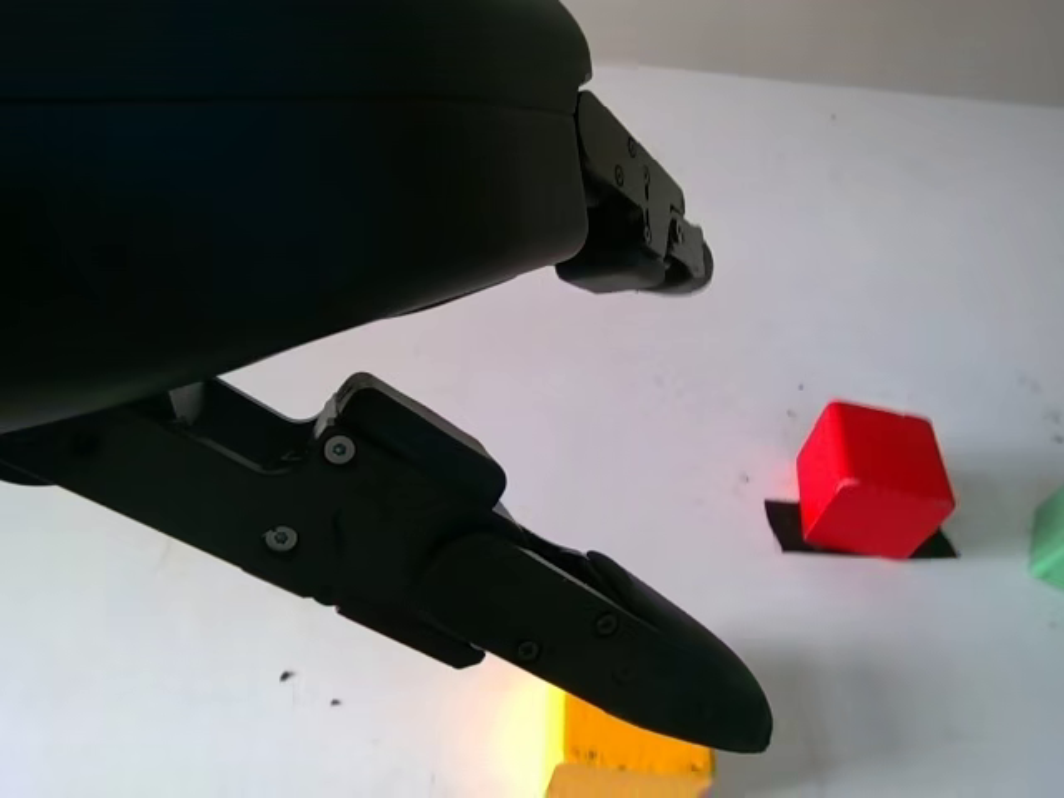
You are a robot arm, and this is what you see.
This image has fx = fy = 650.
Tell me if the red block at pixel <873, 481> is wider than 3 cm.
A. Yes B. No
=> A
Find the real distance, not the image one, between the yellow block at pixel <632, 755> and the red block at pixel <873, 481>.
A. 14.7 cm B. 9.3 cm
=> A
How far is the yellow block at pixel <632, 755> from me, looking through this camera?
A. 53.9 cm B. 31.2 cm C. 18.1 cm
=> C
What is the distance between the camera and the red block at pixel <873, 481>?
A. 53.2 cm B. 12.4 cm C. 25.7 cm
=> C
